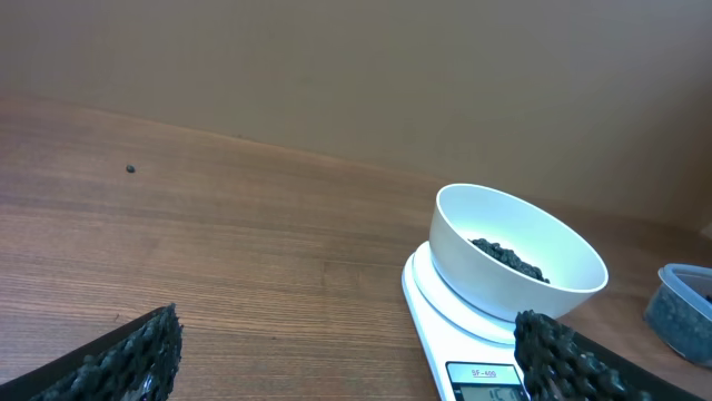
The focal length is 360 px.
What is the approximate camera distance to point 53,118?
0.48 meters

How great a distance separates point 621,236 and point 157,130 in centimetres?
84.5

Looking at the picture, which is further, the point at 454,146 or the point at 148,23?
the point at 454,146

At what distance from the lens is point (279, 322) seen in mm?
304

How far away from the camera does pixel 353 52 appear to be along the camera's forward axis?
21.44 inches

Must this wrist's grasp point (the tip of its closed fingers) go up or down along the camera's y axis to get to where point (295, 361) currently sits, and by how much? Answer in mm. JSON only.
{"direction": "down", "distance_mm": 89}

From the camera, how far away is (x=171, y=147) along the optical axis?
19.77 inches

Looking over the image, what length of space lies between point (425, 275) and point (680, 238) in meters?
0.78

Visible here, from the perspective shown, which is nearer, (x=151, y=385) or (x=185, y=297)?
(x=151, y=385)

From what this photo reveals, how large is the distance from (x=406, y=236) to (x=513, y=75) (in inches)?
13.54

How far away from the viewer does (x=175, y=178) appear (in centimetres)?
43.8

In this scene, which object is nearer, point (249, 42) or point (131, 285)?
point (131, 285)

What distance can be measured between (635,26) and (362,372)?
68.3 centimetres

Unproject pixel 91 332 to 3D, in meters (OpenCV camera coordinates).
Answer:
(-0.187, 0.092, 0.250)

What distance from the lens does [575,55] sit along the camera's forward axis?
0.59 meters

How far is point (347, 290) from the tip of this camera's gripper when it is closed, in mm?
270

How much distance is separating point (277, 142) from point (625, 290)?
0.58m

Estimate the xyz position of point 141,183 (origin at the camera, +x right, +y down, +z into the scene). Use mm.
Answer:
(-249, -21, 413)

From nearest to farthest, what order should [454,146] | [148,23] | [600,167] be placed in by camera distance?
[148,23] → [454,146] → [600,167]

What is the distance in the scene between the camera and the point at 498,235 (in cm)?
42.2

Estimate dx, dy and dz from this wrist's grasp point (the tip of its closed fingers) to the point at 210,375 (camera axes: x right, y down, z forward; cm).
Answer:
(-10.1, 8.7, 15.3)

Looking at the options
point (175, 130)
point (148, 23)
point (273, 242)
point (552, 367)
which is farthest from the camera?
point (175, 130)

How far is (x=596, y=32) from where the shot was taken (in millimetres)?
578

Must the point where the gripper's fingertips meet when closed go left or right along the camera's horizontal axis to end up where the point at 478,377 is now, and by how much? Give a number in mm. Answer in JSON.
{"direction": "right", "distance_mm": 98}

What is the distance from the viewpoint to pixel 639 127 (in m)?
0.68

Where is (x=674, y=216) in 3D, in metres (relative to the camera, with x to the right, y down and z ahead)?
(0.729, 0.035, 0.821)

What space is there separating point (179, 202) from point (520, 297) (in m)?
0.36
